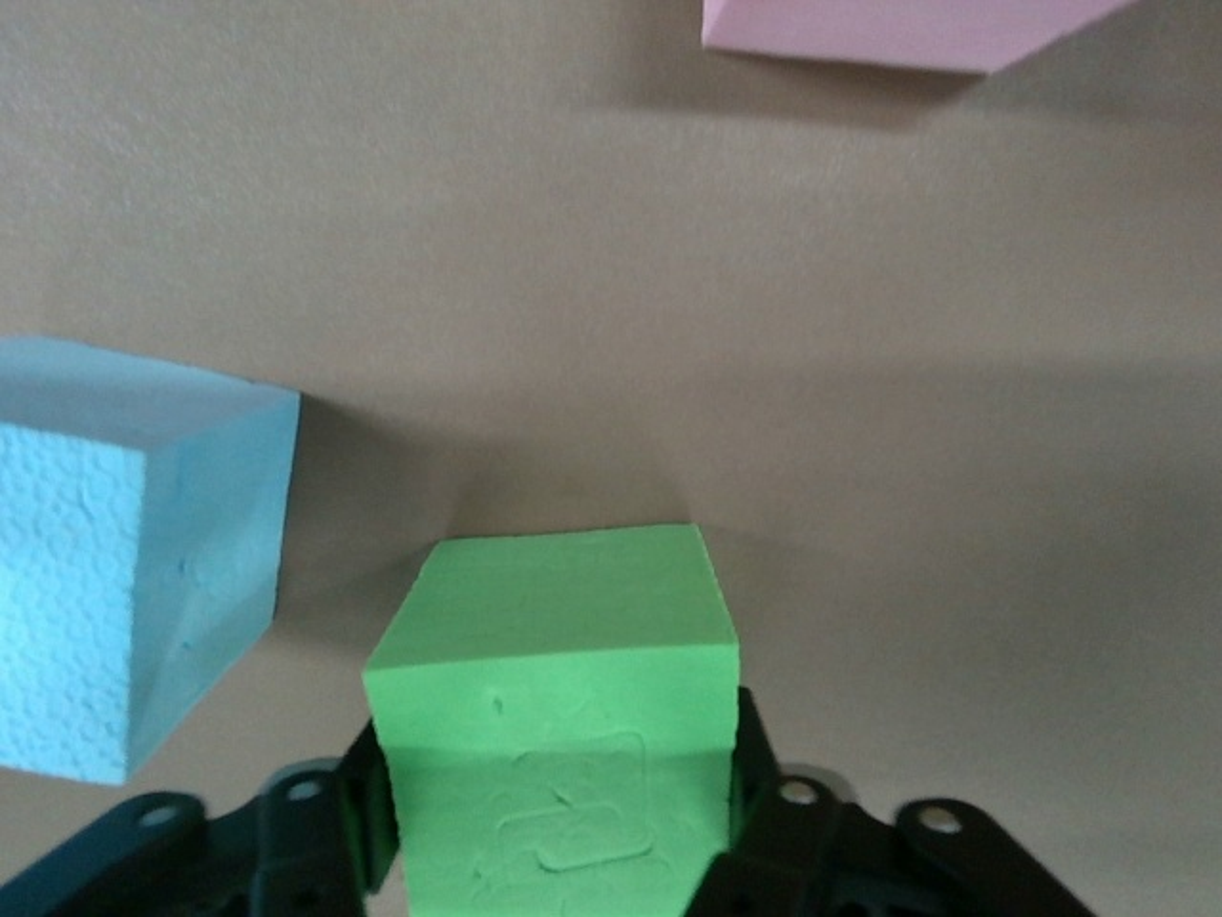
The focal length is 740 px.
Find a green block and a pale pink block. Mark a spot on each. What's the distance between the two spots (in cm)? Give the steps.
Green block: pixel (554, 673), depth ≈ 12.2 cm
Pale pink block: pixel (978, 37), depth ≈ 13.3 cm
Gap in the image plane ≈ 13.5 cm
Depth gap = 13.3 - 12.2 = 1.1 cm
Straight-line distance = √(gap in the image plane² + depth gap²) = √(13.5² + 1.1²) = 13.5 cm
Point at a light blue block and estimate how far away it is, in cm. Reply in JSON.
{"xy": [142, 467], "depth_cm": 11.1}
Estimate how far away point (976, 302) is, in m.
0.165
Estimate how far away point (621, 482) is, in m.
0.173
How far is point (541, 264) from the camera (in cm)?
16.1
